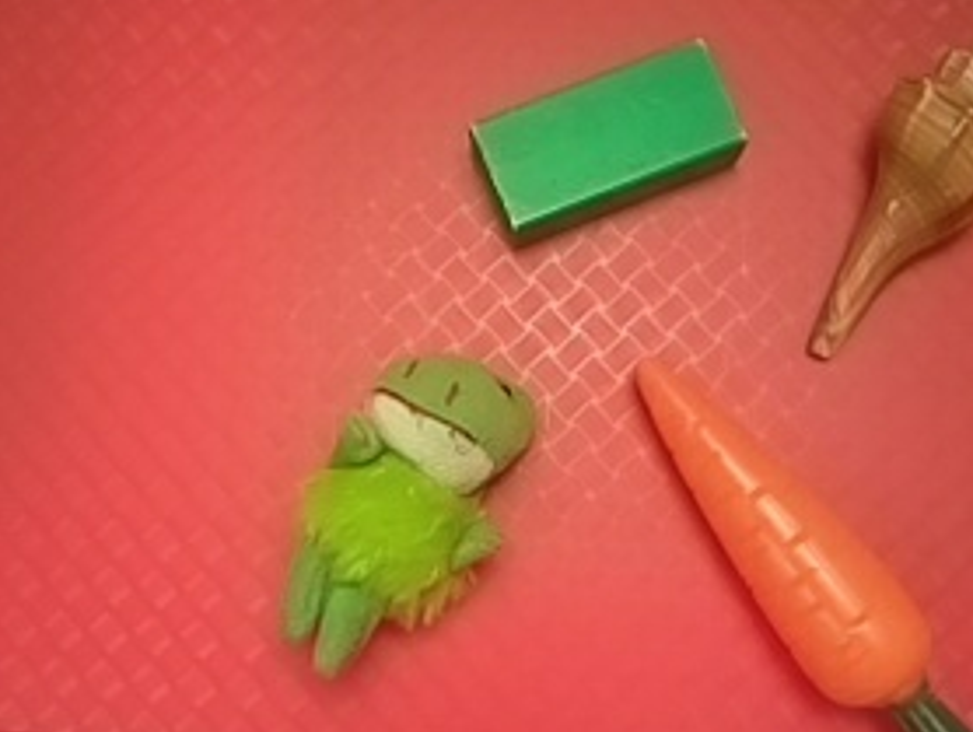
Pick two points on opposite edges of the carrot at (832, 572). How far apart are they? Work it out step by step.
Real size: about 2.6 cm
Edge pixels: (771, 619), (866, 547)
Size in the image = sqrt((866 - 771)^2 + (619 - 547)^2) = 119 px
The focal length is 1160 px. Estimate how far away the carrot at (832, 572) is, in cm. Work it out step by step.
Distance from the camera = focal length * real size / size in the image = 1160 * 2.6 / 119 = 25.3 cm
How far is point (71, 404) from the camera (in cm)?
28.6
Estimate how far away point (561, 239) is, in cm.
28.5
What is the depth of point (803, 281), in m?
0.28
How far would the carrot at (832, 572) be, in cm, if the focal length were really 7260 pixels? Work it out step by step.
Distance from the camera = focal length * real size / size in the image = 7260 * 2.6 / 119 = 158.6 cm
